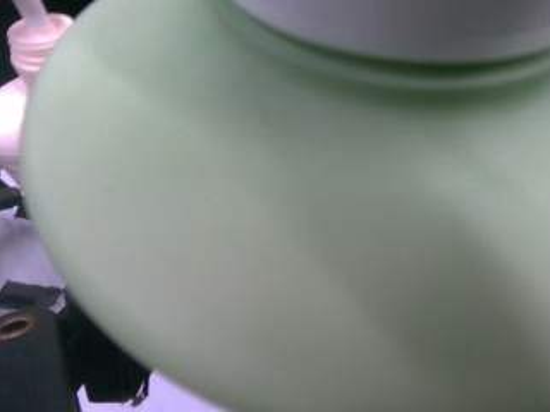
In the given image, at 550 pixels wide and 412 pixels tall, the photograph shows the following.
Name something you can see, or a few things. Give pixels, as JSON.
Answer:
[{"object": "green bottle", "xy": [356, 213]}]

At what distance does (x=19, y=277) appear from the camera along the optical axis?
13.60 inches

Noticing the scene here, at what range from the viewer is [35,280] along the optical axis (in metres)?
0.342

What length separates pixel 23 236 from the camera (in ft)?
1.219

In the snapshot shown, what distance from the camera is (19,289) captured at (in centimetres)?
32.8
